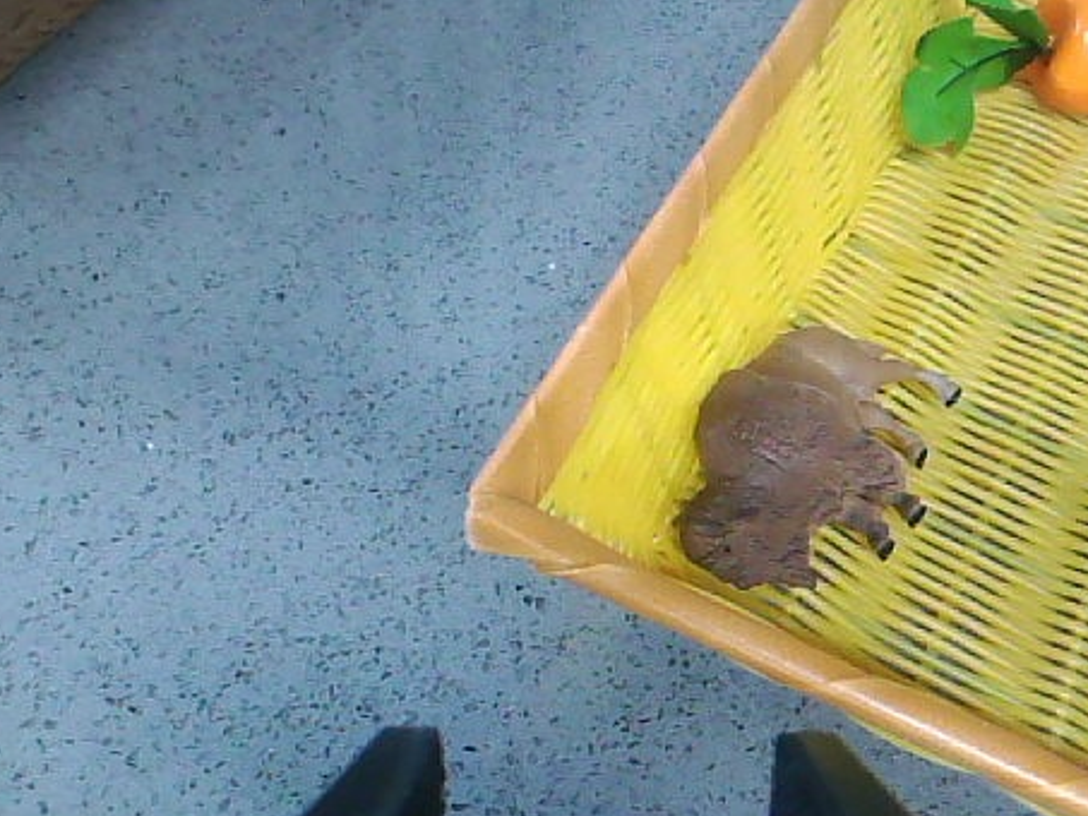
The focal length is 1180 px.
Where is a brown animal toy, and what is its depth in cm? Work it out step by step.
Position in the image: (803, 452)
Opposite edges: (696, 431), (919, 499)
Apparent size = √((919 - 696)² + (499 - 431)²) = 233 px
Real size ≈ 5.8 cm
Distance from the camera = focal length × real size / apparent size = 1180 × 5.8 / 233 = 29.4 cm
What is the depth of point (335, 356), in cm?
35.0
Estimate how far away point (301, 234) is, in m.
0.371
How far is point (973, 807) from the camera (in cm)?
29.4
